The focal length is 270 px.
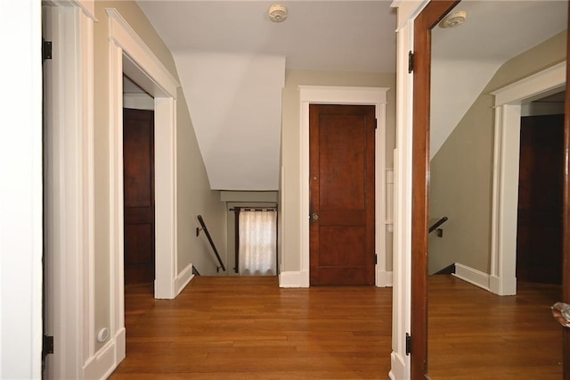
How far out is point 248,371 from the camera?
1725 mm

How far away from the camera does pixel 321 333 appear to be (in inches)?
86.4

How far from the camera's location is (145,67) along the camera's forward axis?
2.21 m

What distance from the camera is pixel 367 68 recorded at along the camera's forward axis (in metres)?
3.15

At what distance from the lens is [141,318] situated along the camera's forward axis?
7.93ft

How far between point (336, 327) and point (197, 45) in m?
2.91

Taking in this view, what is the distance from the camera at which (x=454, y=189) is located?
53.4 inches

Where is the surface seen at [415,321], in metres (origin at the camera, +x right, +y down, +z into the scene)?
(0.70, 0.70, 1.45)

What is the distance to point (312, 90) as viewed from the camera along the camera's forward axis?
10.6 feet

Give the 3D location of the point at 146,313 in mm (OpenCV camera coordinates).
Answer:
(-1291, 1150, 2525)

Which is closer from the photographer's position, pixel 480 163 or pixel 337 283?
pixel 480 163

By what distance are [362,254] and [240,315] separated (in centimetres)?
166

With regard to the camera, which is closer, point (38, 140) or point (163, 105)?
point (38, 140)

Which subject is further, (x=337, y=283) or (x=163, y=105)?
(x=337, y=283)

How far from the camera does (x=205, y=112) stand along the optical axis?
11.1ft

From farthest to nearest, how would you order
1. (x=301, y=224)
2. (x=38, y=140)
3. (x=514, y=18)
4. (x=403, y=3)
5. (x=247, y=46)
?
(x=301, y=224) → (x=247, y=46) → (x=403, y=3) → (x=514, y=18) → (x=38, y=140)

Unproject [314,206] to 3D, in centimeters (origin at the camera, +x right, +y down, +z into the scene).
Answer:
(36, 20, 330)

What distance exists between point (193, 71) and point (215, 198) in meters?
2.68

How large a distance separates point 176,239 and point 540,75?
9.83 ft

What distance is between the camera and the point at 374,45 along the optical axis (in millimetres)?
2645

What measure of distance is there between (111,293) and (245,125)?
2399 mm

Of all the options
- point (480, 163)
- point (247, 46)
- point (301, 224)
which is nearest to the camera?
point (480, 163)

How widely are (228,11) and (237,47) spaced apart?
546 millimetres
